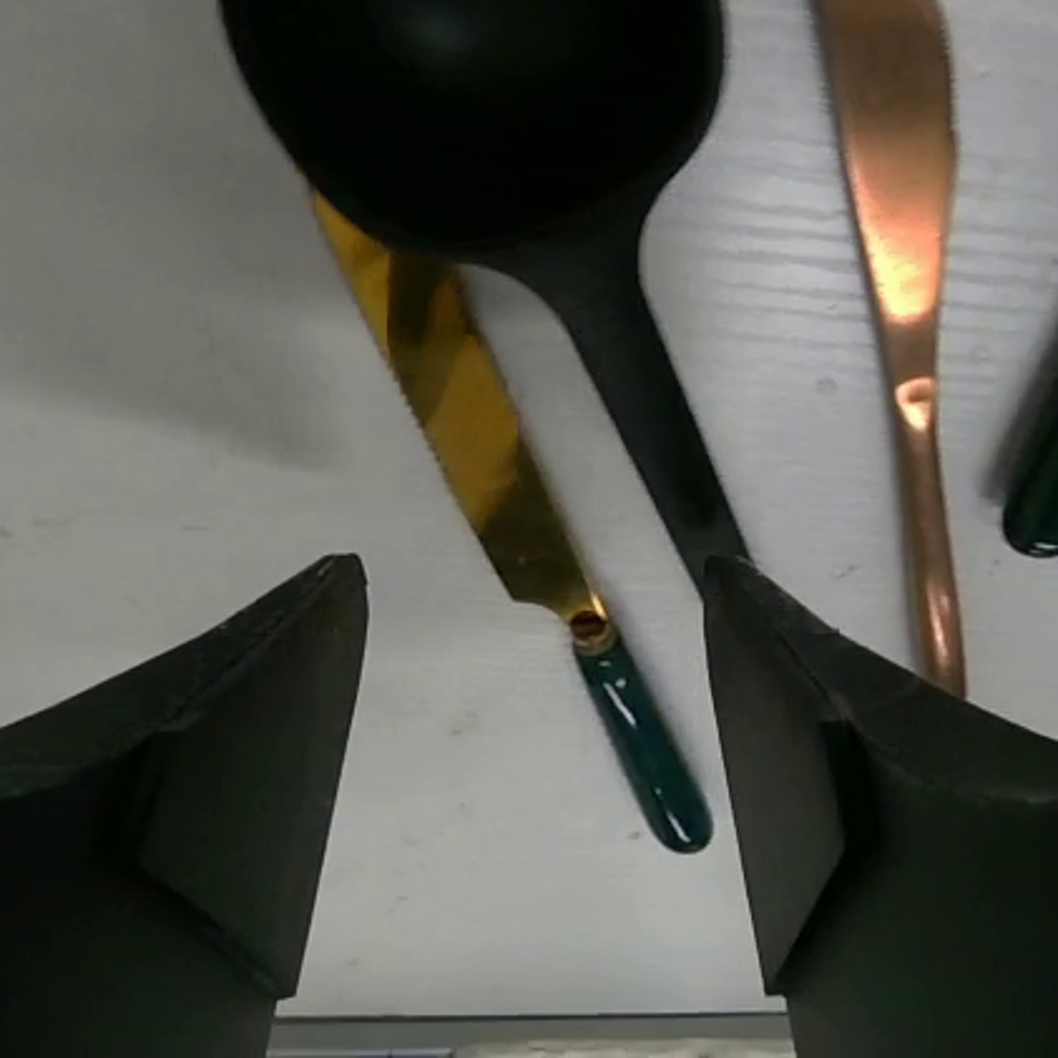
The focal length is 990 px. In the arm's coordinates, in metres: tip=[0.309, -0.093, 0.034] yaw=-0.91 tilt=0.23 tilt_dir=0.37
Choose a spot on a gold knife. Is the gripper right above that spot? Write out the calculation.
Gold knife: pixel (486, 468)
Spot straight below the gripper: (522, 493)
Error right in the image ≈ -0.006 m
Error up in the image ≈ 0.006 m
Image right, in the arm's axes = (cos(yaw), sin(yaw)) = (cos(-0.91), sin(-0.91)) = (0.614, -0.790)
Image up, in the arm's axes = (-sin(yaw), cos(yaw)) = (0.790, 0.614)
Move = error right × image right + error up × image up = -0.006 × (0.614, -0.790) + 0.006 × (0.790, 0.614) = (0.001, 0.008) m
Target = tip + move = (0.309, -0.093) + (0.001, 0.008) = (0.310, -0.085) m
Distance to move = √(0.001² + 0.008²) = 0.008 m
Lined up (within 0.02 m)? 0.008 < 0.02, so yes
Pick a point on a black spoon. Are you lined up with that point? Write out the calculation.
Black spoon: pixel (471, 41)
Spot straight below the gripper: (522, 493)
Error right in the image ≈ -0.003 m
Error up in the image ≈ 0.079 m
Image right, in the arm's axes = (cos(yaw), sin(yaw)) = (cos(-0.91), sin(-0.91)) = (0.614, -0.790)
Image up, in the arm's axes = (-sin(yaw), cos(yaw)) = (0.790, 0.614)
Move = error right × image right + error up × image up = -0.003 × (0.614, -0.790) + 0.079 × (0.790, 0.614) = (0.061, 0.051) m
Target = tip + move = (0.309, -0.093) + (0.061, 0.051) = (0.370, -0.042) m
Distance to move = √(0.061² + 0.051²) = 0.080 m
Lined up (within 0.02 m)? 0.080 ≥ 0.02, so no
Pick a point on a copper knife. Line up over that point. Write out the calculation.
Copper knife: pixel (898, 204)
Spot straight below the gripper: (522, 493)
Error right in the image ≈ 0.054 m
Error up in the image ≈ 0.049 m
Image right, in the arm's axes = (cos(yaw), sin(yaw)) = (cos(-0.91), sin(-0.91)) = (0.614, -0.790)
Image up, in the arm's axes = (-sin(yaw), cos(yaw)) = (0.790, 0.614)
Move = error right × image right + error up × image up = 0.054 × (0.614, -0.790) + 0.049 × (0.790, 0.614) = (0.072, -0.013) m
Target = tip + move = (0.309, -0.093) + (0.072, -0.013) = (0.381, -0.106) m
Distance to move = √(0.072² + (-0.013)²) = 0.073 m
Lined up to begin with (within 0.02 m)? 0.073 ≥ 0.02, so no
